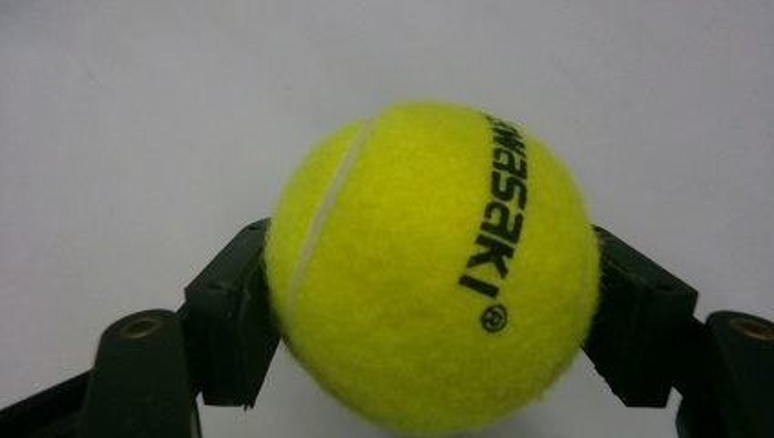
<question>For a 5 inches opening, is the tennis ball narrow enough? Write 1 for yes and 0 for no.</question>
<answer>1</answer>
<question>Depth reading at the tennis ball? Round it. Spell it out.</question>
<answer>two inches</answer>
